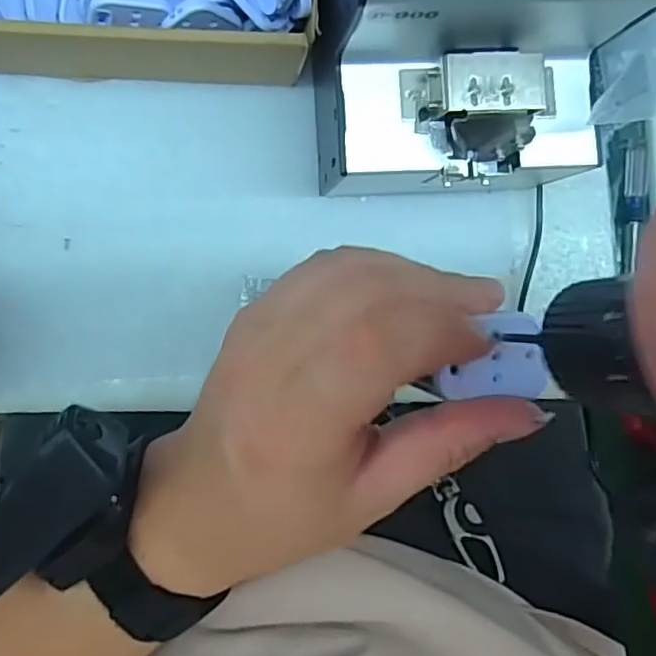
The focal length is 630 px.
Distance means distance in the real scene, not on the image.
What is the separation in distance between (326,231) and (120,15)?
15.9 centimetres

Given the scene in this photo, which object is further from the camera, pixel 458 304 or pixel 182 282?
pixel 182 282

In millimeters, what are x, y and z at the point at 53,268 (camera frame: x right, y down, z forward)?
(-151, -34, 337)

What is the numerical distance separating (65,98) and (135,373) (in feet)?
0.515

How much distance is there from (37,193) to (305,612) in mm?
255

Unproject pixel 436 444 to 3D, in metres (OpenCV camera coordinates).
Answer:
(0.033, 0.034, 0.213)

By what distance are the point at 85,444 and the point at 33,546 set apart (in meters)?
0.041

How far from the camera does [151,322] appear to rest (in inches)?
13.73

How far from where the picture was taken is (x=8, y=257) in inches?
12.97

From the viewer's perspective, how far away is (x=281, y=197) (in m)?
0.353

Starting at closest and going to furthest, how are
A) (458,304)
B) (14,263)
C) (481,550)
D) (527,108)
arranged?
(458,304), (527,108), (14,263), (481,550)

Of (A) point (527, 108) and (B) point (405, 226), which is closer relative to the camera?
(A) point (527, 108)

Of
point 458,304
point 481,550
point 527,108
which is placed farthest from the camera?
point 481,550

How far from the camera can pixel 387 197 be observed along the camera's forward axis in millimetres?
362

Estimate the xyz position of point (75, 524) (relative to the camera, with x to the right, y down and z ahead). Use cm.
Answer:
(-8.6, 6.5, 22.5)

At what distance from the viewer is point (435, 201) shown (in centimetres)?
36.4

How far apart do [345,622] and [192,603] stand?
104 mm

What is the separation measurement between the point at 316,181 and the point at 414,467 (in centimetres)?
19.0

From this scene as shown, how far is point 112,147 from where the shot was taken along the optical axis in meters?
0.334

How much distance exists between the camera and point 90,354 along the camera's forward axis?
345 mm

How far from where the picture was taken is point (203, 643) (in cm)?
32.7

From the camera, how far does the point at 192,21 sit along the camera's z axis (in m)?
0.276

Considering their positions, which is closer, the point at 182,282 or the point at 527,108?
the point at 527,108
